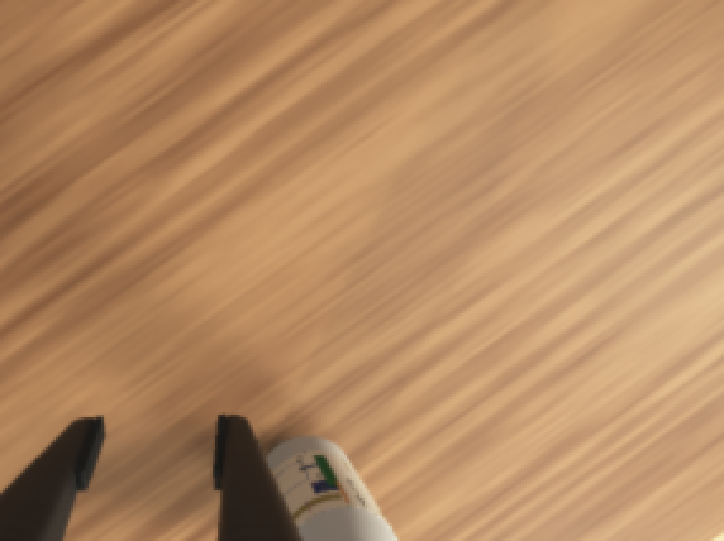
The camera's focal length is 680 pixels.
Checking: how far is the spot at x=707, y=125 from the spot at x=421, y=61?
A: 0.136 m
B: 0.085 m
A

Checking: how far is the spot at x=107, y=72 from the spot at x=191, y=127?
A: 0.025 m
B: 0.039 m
B

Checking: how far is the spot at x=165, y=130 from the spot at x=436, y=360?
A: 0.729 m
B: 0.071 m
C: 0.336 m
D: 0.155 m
D

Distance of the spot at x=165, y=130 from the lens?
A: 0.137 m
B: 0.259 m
B

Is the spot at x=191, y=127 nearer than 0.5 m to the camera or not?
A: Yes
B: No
A

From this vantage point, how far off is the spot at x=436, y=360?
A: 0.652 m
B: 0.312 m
B

